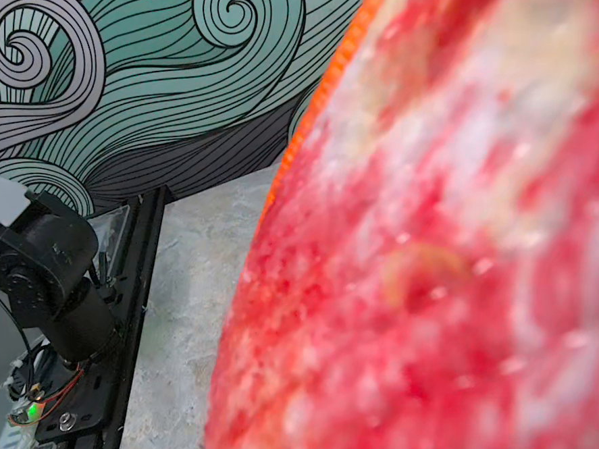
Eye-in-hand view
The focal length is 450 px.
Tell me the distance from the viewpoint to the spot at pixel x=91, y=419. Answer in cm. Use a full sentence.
Measured from the camera, the spot at pixel x=91, y=419 is 36.9 centimeters away.
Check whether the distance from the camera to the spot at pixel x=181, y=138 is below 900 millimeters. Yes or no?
Yes.
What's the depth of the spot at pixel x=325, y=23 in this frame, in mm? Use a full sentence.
The spot at pixel x=325, y=23 sits 638 millimeters from the camera.
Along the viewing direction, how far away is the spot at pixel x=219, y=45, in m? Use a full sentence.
The spot at pixel x=219, y=45 has a depth from the camera of 0.633 meters.
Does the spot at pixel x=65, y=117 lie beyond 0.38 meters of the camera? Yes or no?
Yes.
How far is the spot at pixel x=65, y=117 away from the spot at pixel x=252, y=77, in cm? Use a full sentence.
Between the spot at pixel x=65, y=117 and the spot at pixel x=252, y=77, the distance is 28.7 centimeters.
